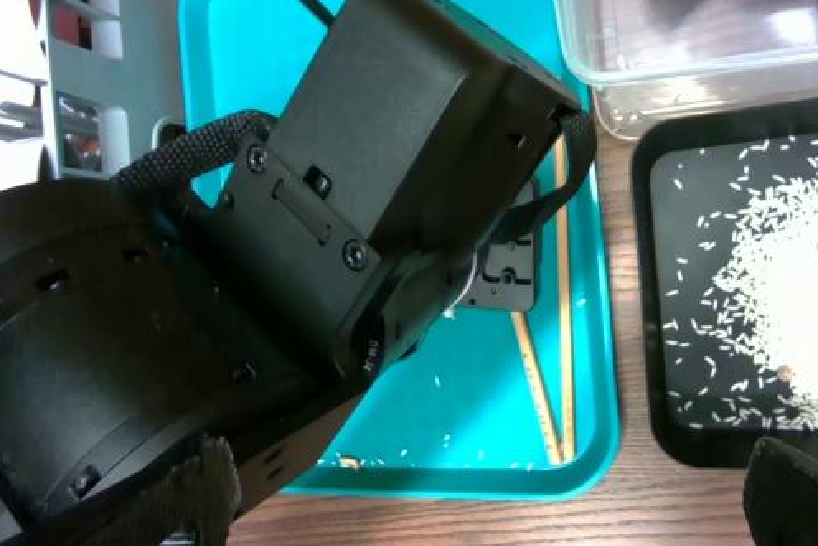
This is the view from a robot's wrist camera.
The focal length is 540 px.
1. To aim at the teal tray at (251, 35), must I shift up or down in what my camera sees?
up
2. How far sideways must you move the gripper to be aligned with the teal tray (millimeters)?
182 millimeters left
3. Question for the scene: gripper goes 170 millimeters ahead in its facing direction — is the teal tray still beyond it?
yes
